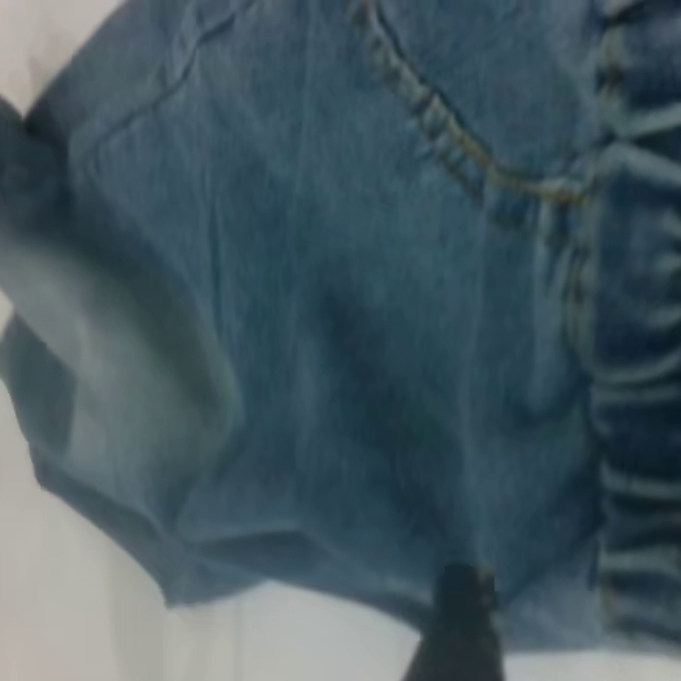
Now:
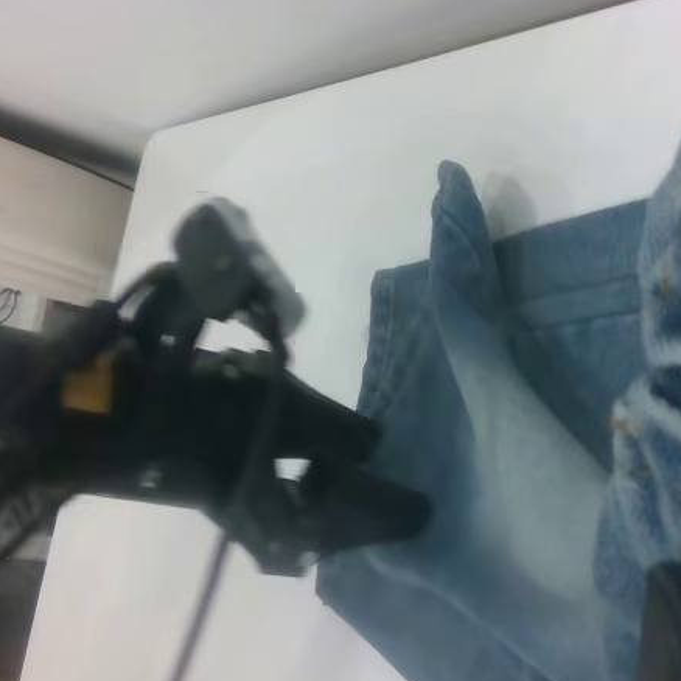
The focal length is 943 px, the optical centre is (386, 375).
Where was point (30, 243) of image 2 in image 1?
out of view
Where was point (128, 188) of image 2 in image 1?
out of view
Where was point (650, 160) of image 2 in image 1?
out of view
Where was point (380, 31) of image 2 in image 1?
out of view
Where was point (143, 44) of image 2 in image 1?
out of view
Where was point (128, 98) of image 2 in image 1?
out of view
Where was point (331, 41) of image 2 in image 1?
out of view
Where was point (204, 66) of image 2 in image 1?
out of view
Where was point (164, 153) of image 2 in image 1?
out of view
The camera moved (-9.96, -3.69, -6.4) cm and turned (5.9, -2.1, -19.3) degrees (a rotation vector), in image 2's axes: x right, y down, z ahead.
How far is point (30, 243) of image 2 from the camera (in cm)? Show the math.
Match in image 1: out of view, so can't triangulate
Depth by eye ≈ 93.4 cm
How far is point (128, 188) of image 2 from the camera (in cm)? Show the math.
Match in image 1: out of view, so can't triangulate
Depth by eye ≈ 101.7 cm
